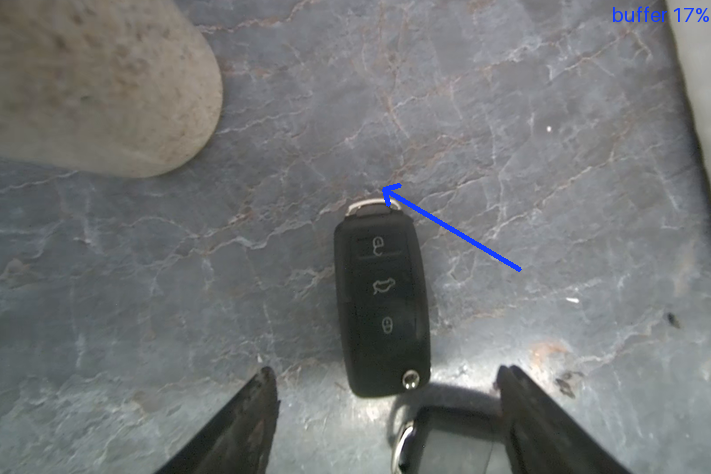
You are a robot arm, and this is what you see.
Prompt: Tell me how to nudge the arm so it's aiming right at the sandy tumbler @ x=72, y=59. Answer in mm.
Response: Left by 63 mm, up by 87 mm.

